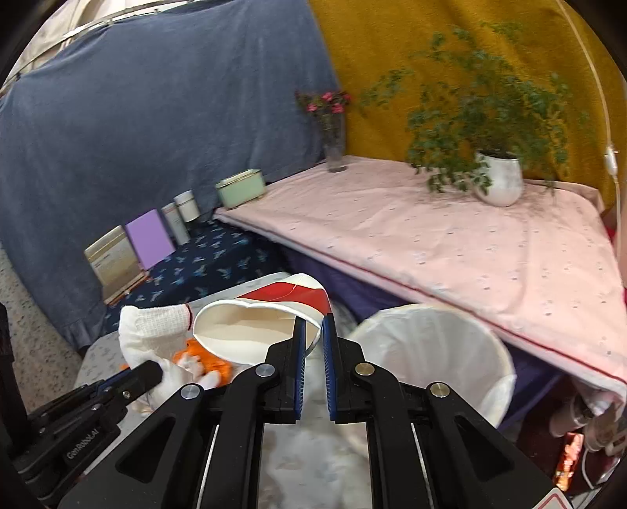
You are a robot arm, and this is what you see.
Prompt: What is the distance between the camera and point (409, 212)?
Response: Approx. 577mm

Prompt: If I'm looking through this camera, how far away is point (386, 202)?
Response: Approx. 658mm

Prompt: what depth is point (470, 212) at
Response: Approx. 517mm

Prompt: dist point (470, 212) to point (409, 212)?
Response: Approx. 165mm

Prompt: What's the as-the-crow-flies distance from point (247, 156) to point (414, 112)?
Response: Approx. 800mm

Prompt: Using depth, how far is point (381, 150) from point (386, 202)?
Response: Approx. 541mm

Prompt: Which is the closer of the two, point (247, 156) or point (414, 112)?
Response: Point (414, 112)

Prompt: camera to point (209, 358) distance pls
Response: Approx. 337mm

